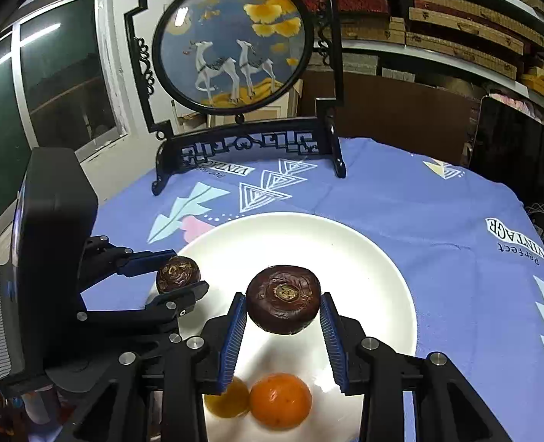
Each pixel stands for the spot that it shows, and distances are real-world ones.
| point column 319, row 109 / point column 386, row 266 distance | 329mm |
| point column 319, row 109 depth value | 410mm |
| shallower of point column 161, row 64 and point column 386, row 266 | point column 386, row 266 |
